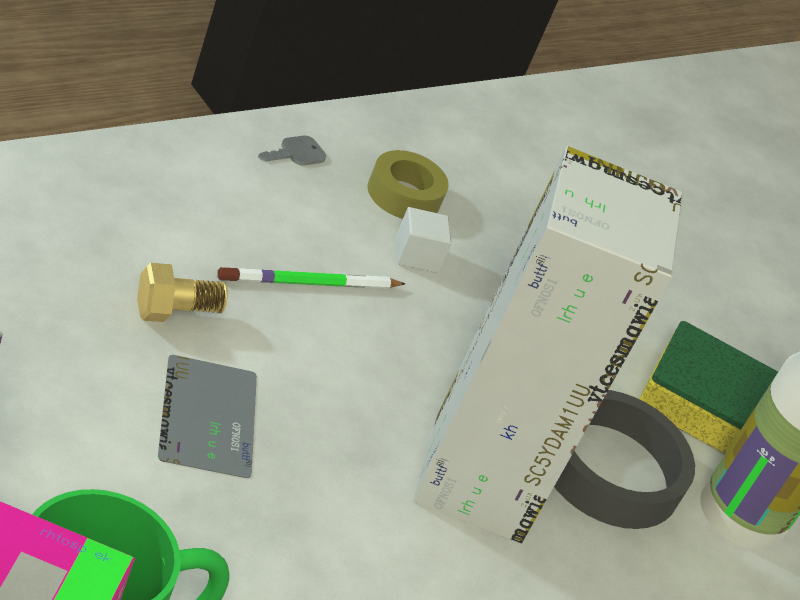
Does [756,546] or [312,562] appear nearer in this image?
[312,562]

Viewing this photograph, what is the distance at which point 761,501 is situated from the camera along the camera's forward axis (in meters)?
1.05

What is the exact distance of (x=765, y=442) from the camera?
1.03 m

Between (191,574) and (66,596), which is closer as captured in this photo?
(66,596)

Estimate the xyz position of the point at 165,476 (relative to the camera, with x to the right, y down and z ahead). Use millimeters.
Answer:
(-130, 98, 967)

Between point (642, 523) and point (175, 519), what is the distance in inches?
11.38

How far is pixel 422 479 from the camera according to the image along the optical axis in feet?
3.30

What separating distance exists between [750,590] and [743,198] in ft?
1.35

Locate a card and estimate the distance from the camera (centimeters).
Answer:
(208, 417), 101.0 centimeters

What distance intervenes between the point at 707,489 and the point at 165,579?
404 mm

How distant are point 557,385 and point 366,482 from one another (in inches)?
5.55

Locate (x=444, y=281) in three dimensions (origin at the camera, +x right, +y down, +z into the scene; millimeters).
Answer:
(30, -12, 1173)

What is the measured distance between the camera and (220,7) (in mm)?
2779

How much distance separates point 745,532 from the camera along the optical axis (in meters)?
1.07

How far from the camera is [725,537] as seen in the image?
107.5 centimetres

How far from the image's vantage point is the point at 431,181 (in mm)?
1226

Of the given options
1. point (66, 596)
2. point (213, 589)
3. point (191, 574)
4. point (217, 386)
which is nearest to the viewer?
point (66, 596)

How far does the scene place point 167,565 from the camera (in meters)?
0.82
